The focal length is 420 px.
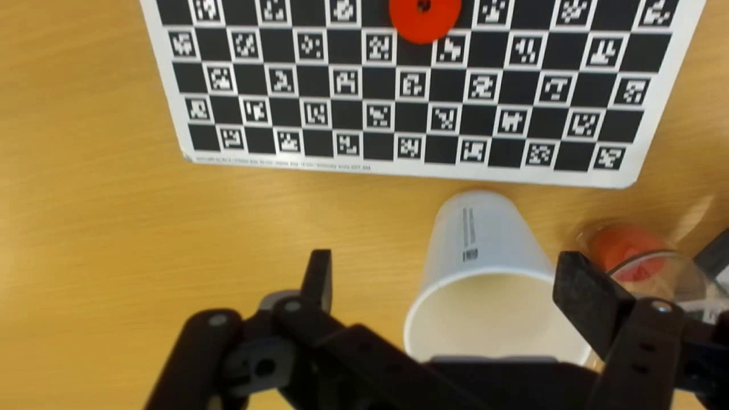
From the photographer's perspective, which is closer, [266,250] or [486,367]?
[486,367]

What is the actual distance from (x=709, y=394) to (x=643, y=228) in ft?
0.611

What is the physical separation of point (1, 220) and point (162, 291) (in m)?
0.150

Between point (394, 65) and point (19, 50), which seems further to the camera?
point (19, 50)

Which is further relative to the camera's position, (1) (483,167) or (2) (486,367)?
(1) (483,167)

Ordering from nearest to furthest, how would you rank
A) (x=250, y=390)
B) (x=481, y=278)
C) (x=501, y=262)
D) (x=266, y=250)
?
1. (x=250, y=390)
2. (x=501, y=262)
3. (x=481, y=278)
4. (x=266, y=250)

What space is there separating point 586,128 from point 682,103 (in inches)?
2.10

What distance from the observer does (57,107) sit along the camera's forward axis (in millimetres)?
302

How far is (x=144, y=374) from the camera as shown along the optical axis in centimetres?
44.3

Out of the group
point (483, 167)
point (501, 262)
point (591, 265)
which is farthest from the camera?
point (483, 167)

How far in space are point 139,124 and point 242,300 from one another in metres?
0.165

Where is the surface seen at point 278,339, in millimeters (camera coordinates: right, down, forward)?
(-23, 35, 110)

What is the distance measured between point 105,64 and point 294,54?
0.450 feet

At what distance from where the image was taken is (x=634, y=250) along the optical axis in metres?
0.245

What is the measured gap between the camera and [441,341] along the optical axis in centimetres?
24.2

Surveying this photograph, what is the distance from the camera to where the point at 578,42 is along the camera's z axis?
220mm

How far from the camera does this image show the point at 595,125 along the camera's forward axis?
0.242m

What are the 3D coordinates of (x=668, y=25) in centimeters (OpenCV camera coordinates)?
(15.2, -9.1, 21.0)

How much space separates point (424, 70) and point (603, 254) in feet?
0.530

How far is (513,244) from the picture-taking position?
20.9 centimetres

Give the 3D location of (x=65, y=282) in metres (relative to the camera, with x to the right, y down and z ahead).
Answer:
(-0.283, 0.070, 0.393)

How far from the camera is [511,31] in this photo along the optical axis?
222 mm

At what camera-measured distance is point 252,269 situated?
34.8 centimetres
